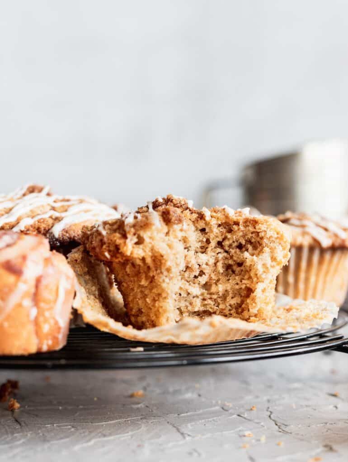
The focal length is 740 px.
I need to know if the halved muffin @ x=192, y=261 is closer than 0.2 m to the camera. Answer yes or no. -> no
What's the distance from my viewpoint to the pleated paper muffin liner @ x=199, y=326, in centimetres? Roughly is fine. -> 25 cm
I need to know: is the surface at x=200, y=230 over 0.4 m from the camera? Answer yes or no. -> no
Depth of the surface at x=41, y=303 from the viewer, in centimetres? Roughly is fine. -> 24 cm
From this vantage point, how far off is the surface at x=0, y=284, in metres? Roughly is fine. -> 0.24 m
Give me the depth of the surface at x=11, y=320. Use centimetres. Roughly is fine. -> 24 cm
